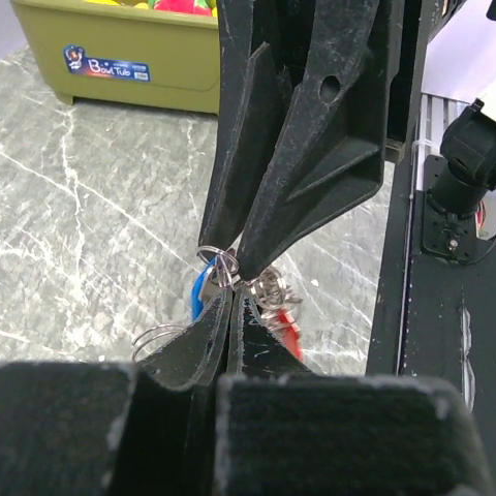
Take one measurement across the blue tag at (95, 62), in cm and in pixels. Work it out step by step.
Real size ~ 12.1 cm
Endpoints: (64, 58), (149, 70)
Size in pixels = sqrt((149 - 64)**2 + (70 - 58)**2) = 86 px
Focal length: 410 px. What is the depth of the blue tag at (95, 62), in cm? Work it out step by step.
Distance from the camera = focal length * real size / size in pixels = 410 * 12.1 / 86 = 57.7 cm
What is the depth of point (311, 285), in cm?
47.0
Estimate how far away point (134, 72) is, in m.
0.57
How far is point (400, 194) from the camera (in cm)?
58.0
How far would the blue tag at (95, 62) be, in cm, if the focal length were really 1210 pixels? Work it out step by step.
Distance from the camera = focal length * real size / size in pixels = 1210 * 12.1 / 86 = 170.2 cm
